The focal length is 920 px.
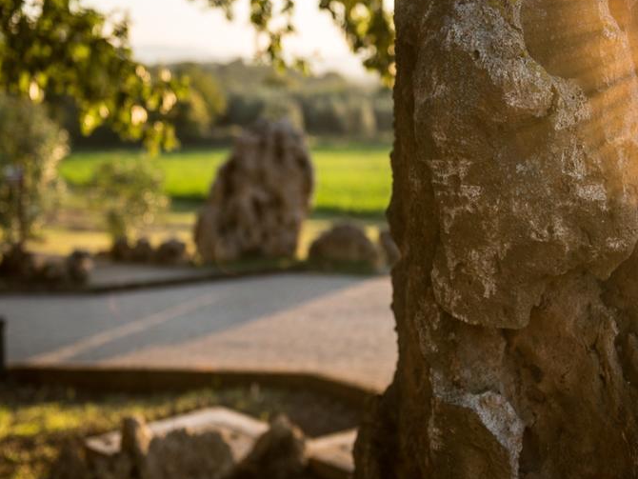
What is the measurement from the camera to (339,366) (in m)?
11.9

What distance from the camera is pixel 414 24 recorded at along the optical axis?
3.51 meters

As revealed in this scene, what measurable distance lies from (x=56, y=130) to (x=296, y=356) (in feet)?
50.2

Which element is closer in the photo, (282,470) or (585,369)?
(585,369)

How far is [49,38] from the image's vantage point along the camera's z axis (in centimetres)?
822

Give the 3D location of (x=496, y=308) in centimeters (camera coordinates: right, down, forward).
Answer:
(62, 24, 321)

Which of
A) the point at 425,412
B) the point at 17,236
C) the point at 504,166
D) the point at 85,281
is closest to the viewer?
the point at 504,166

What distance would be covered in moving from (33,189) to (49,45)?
1687 centimetres

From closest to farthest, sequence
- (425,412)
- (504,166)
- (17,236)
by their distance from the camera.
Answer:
(504,166) → (425,412) → (17,236)

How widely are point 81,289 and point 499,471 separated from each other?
15480mm

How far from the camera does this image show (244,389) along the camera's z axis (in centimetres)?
1058

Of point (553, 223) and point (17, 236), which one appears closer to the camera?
point (553, 223)

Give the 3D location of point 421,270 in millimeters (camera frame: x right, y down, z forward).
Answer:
(394, 121, 3519)

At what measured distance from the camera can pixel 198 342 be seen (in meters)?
13.6

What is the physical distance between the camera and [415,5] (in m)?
3.54

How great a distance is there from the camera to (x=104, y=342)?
13.8 metres

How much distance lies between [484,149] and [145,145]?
6808mm

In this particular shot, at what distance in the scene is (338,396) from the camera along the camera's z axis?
33.1 ft

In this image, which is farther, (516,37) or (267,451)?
(267,451)

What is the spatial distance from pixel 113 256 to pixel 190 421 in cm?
1479

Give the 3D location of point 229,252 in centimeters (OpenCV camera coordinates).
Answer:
(-202, 30, 2103)

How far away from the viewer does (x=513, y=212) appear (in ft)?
10.1

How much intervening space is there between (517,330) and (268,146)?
18.2 m
